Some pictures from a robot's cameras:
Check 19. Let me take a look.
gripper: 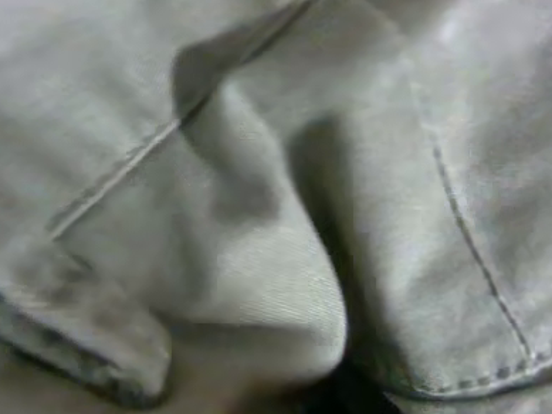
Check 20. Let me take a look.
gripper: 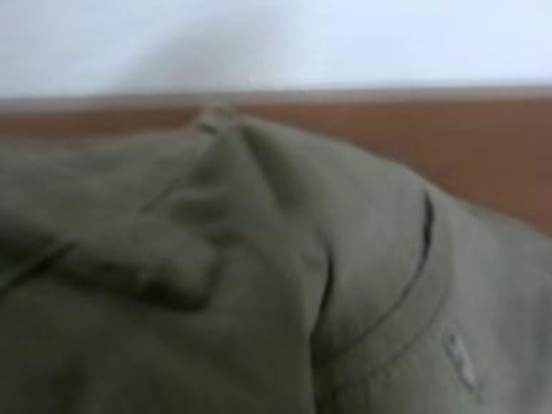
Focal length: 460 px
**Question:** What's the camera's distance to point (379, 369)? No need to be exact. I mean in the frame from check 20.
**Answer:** 0.22 metres

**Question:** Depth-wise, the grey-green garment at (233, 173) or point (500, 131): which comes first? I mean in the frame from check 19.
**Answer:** The grey-green garment at (233, 173)

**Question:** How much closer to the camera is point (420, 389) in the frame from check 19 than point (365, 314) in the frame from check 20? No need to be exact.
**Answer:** 0.11 metres

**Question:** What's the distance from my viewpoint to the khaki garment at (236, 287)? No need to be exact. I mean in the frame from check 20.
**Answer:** 0.24 metres

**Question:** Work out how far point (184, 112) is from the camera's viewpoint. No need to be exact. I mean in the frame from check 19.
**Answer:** 0.10 metres

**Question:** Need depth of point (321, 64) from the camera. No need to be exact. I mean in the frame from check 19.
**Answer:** 0.11 metres

